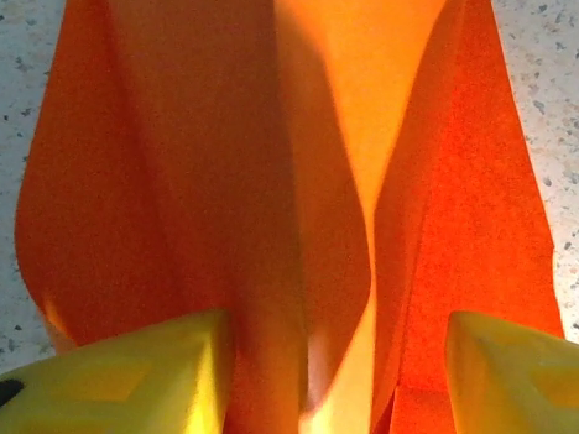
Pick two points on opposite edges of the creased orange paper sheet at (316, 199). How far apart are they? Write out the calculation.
Actual span ≈ 13.3 cm
Endpoints: (20, 199), (540, 199)
Span in the image = 540 - 20 = 520 px
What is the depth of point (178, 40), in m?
0.102
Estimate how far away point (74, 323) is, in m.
0.113
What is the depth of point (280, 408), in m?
0.098
